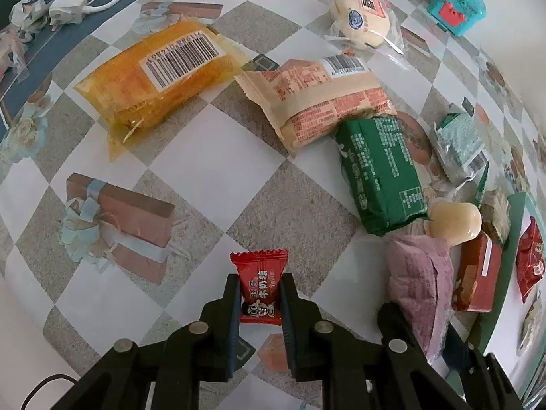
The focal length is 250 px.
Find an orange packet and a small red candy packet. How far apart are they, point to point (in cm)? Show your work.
Orange packet: pixel (135, 89), depth: about 11.2 cm
Small red candy packet: pixel (259, 269), depth: about 11.9 cm
Offset in the image plane: about 12.1 cm
Depth offset = 11.9 - 11.2 = 0.7 cm
Distance = sqrt(offset in the image plane^2 + depth offset^2) = sqrt(12.1^2 + 0.7^2) = 12.1 cm
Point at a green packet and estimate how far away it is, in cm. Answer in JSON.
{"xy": [378, 166], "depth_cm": 13.4}
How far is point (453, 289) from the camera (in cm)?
15.5
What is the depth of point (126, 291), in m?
0.136
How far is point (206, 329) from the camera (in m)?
0.075
